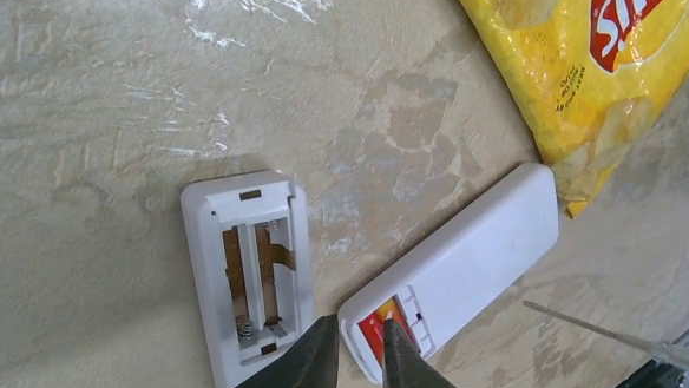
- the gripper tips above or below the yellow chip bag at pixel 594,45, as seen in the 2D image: below
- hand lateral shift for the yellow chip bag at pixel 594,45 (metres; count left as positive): -0.106
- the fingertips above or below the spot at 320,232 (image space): below
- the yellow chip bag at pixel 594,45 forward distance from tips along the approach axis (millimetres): 131
